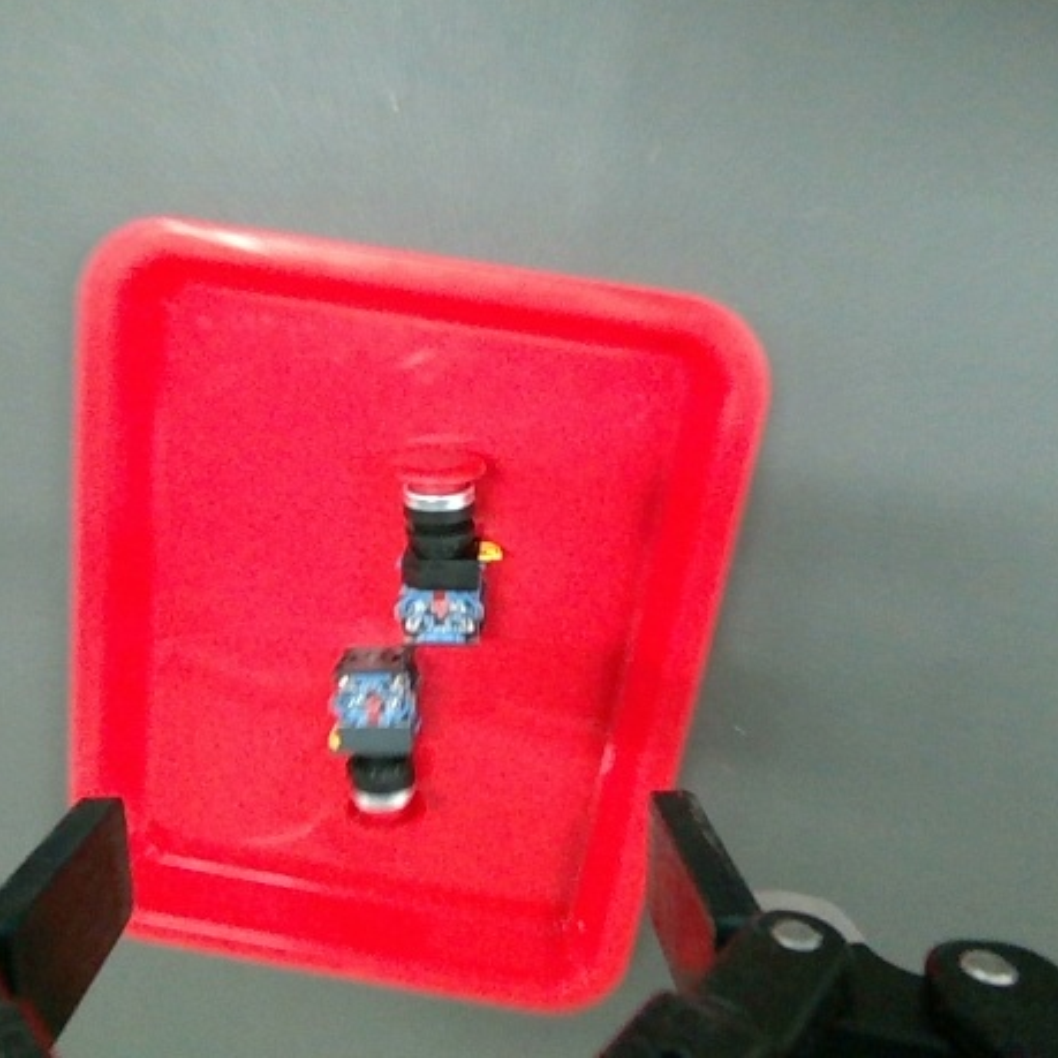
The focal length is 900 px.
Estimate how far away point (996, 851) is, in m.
0.400
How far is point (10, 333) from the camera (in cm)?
36.9
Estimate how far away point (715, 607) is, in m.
0.378
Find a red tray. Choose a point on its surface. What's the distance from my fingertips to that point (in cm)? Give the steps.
Where the fingertips would meet: pixel (391, 852), depth ≈ 16.4 cm
Red tray: pixel (236, 531), depth ≈ 38.6 cm
Forward = object depth - fingertip depth = 38.6 - 16.4 = 22.2 cm
Right of the fingertips ≈ -8.1 cm
Down from the fingertips ≈ -5.5 cm
Total distance = √(forward² + right² + down²) = √(22.2² + (-8.1)² + (-5.5)²) = 24.3 cm
